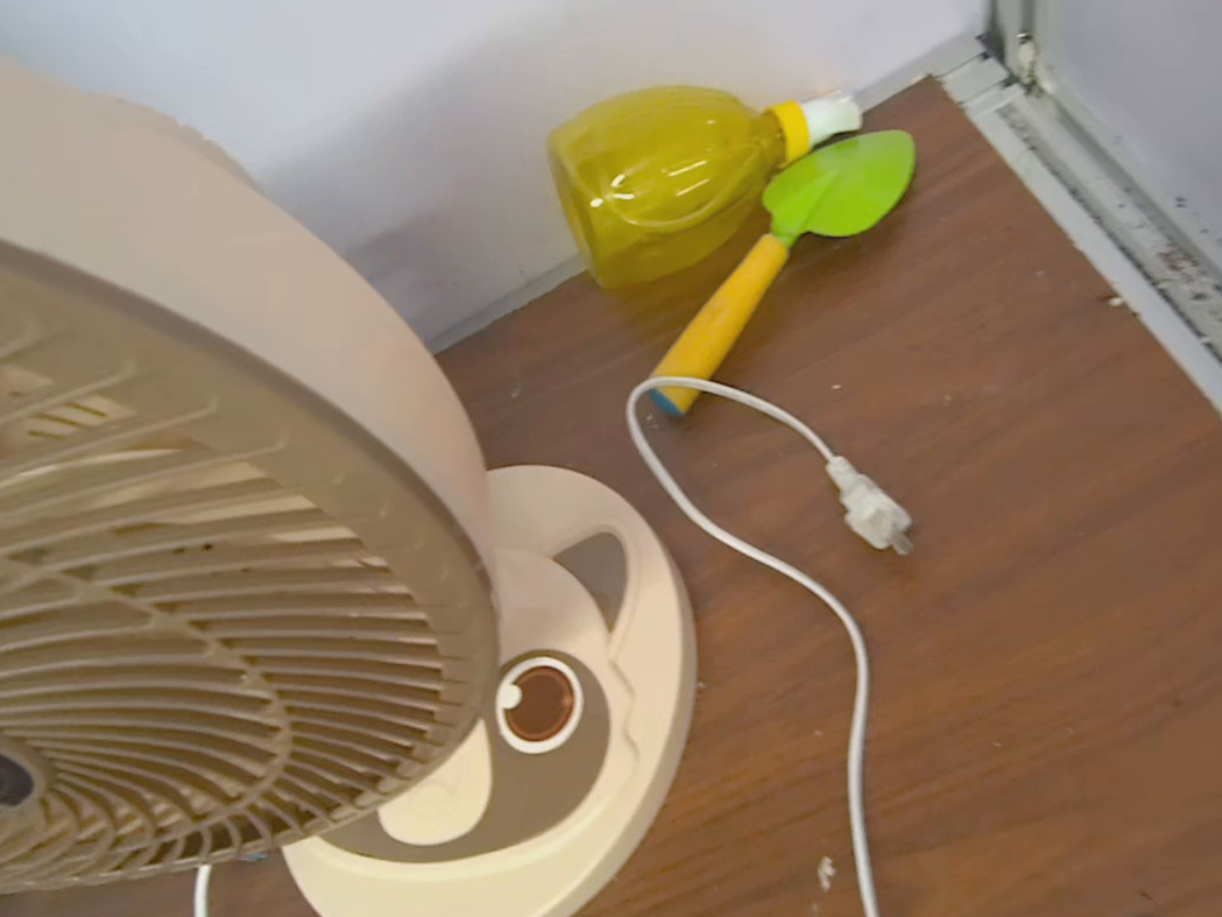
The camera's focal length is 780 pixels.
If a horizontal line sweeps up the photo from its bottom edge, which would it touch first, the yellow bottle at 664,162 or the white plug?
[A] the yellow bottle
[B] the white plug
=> B
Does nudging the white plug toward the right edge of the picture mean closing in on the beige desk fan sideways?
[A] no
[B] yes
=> A
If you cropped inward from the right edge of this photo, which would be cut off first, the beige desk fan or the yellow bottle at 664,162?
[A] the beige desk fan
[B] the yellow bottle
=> B
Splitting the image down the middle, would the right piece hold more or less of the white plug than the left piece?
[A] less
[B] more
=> B
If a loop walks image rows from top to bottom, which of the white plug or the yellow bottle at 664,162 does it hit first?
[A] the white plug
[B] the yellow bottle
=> B
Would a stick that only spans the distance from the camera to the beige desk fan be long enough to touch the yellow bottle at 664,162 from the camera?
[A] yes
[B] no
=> B
